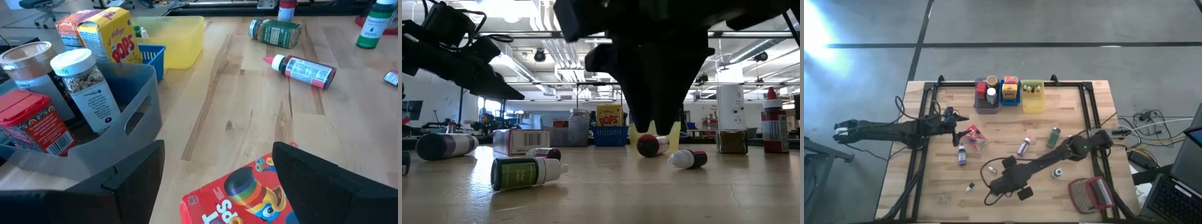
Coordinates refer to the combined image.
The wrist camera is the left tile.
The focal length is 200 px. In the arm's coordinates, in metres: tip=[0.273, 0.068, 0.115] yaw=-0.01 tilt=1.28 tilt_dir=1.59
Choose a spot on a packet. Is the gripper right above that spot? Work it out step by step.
Packet: pixel (245, 196)
Spot straight below the gripper: (222, 216)
Gap right in the picture ≈ 0.020 m
Gap up in the picture ≈ 0.013 m
Picture right, in the arm's axes = (cos(yaw), sin(yaw)) = (cos(-0.01), sin(-0.01)) = (1.000, -0.010)
Picture up, in the arm's axes = (-sin(yaw), cos(yaw)) = (0.010, 1.000)
Move = gap right × picture right + gap up × picture up = 0.020 × (1.000, -0.010) + 0.013 × (0.010, 1.000) = (0.020, 0.013) m
Target = tip + move = (0.273, 0.068) + (0.020, 0.013) = (0.293, 0.081) m
Distance to move = √(0.020² + 0.013²) = 0.024 m
Lined up (within 0.02 m)? 0.024 ≥ 0.02, so no
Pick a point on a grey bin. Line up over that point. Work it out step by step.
Grey bin: pixel (93, 154)
Spot straight below the gripper: (222, 216)
Gap right in the picture ≈ -0.108 m
Gap up in the picture ≈ 0.043 m
Picture right, in the arm's axes = (cos(yaw), sin(yaw)) = (cos(-0.01), sin(-0.01)) = (1.000, -0.010)
Picture up, in the arm's axes = (-sin(yaw), cos(yaw)) = (0.010, 1.000)
Move = gap right × picture right + gap up × picture up = -0.108 × (1.000, -0.010) + 0.043 × (0.010, 1.000) = (-0.108, 0.044) m
Target = tip + move = (0.273, 0.068) + (-0.108, 0.044) = (0.165, 0.112) m
Distance to move = √((-0.108)² + 0.044²) = 0.117 m
Lined up to begin with (within 0.02 m)? 0.117 ≥ 0.02, so no
